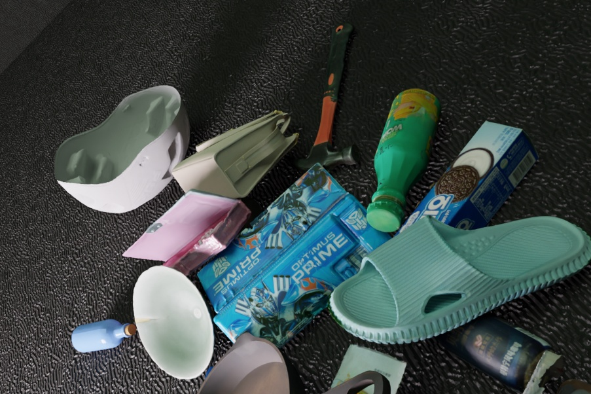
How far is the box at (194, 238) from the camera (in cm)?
91.4
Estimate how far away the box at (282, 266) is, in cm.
78.9
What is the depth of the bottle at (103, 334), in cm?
101.2
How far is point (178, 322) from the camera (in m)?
0.856
